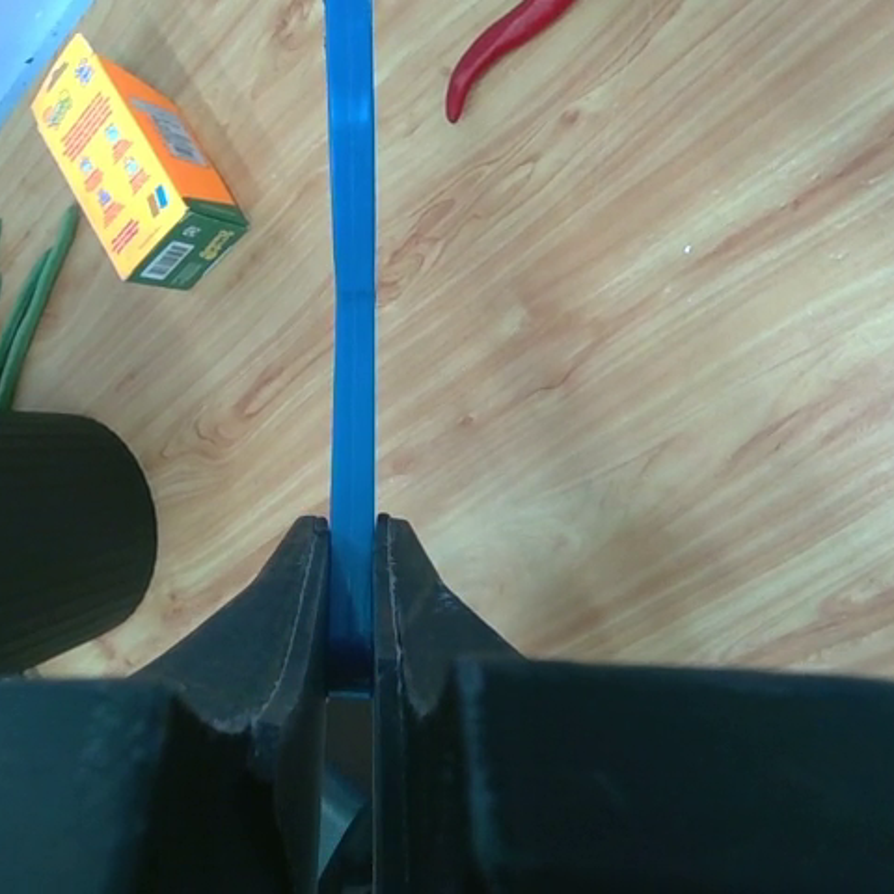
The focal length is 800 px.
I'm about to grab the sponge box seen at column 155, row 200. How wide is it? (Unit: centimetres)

~8.8 centimetres.

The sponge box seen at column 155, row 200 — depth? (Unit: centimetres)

~51.3 centimetres.

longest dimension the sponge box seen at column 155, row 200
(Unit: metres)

~0.176 metres.

